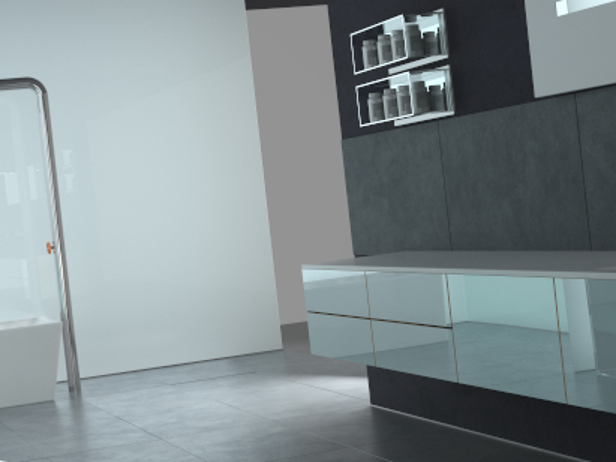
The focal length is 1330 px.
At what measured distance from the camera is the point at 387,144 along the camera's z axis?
8.61m

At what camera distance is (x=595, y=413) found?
683 cm

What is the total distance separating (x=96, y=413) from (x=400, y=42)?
159 inches

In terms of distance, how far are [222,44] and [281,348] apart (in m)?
3.06

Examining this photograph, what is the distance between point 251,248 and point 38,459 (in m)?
4.98

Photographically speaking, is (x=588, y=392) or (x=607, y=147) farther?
(x=607, y=147)

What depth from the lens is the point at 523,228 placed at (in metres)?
7.22

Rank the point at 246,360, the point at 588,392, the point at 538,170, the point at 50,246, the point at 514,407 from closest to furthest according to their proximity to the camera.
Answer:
1. the point at 588,392
2. the point at 538,170
3. the point at 514,407
4. the point at 50,246
5. the point at 246,360

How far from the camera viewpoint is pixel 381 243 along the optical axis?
29.1 feet

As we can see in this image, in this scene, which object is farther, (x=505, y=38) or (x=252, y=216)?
(x=252, y=216)

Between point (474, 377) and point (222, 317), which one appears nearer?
point (474, 377)

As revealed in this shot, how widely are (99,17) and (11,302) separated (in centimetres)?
284

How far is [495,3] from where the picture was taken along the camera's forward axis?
727cm

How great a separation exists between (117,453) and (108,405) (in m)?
2.19

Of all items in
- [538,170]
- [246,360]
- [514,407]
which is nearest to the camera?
[538,170]

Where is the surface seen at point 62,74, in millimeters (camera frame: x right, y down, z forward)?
(-2324, -1483, 12417)

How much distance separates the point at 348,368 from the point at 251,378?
2.73 feet

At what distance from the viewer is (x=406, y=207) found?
8.45 meters

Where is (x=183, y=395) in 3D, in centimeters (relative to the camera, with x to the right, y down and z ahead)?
(-101, 133, 1074)

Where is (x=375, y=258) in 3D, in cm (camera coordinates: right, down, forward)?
(40, 17, 801)

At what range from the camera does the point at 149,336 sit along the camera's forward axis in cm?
1270

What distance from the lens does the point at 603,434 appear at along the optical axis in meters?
6.79

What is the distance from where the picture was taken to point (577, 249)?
267 inches
